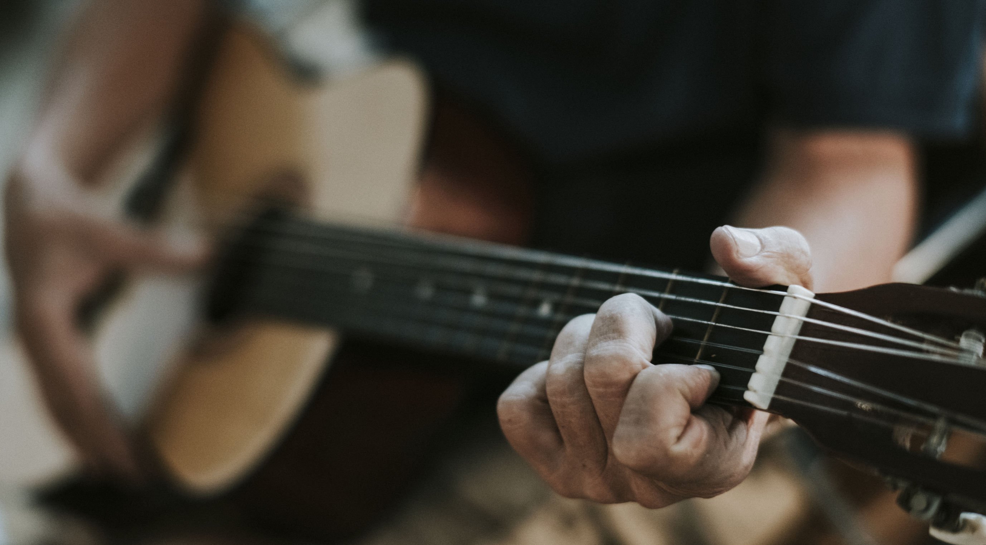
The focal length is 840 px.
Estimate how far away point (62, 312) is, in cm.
68.6
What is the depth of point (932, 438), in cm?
30.7
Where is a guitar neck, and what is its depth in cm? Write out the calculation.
Location: (478, 296)
Edge pixels: (222, 268), (770, 327)
Apparent span = sqrt((770 - 222)^2 + (327 - 268)^2) = 551 px
Real span ≈ 31.9 cm
Distance = focal length * real span / apparent span = 840 * 31.9 / 551 = 48.6 cm
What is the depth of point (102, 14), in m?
0.85
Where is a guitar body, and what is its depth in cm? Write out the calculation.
Location: (281, 358)
Edge pixels: (257, 34), (265, 515)
Apparent span = sqrt((265 - 257)^2 + (515 - 34)^2) = 481 px
Real span ≈ 37.1 cm
Distance = focal length * real span / apparent span = 840 * 37.1 / 481 = 64.8 cm
